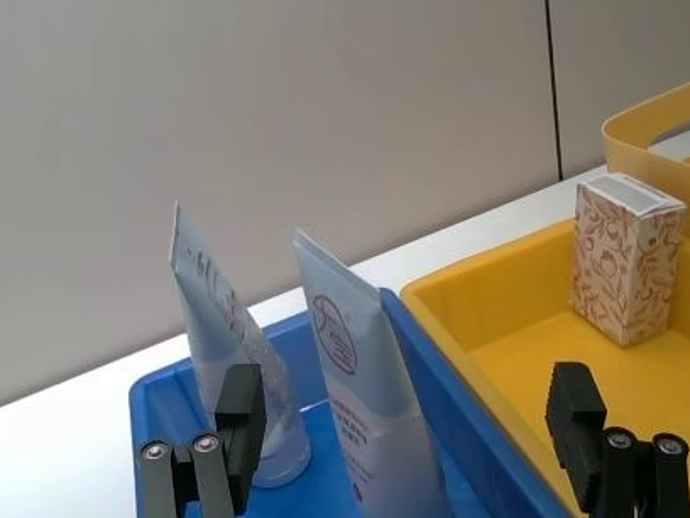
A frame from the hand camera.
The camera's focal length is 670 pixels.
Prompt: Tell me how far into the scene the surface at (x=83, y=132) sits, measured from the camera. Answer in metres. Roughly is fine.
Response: 0.51 metres

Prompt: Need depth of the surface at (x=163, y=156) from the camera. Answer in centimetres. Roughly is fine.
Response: 54 centimetres

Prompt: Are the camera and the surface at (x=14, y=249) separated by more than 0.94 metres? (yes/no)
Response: No

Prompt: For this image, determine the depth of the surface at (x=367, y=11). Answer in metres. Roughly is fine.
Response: 0.55 metres

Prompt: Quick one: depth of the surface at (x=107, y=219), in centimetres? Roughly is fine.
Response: 54 centimetres

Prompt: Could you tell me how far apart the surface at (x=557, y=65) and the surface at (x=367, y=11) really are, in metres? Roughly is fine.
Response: 0.20 metres

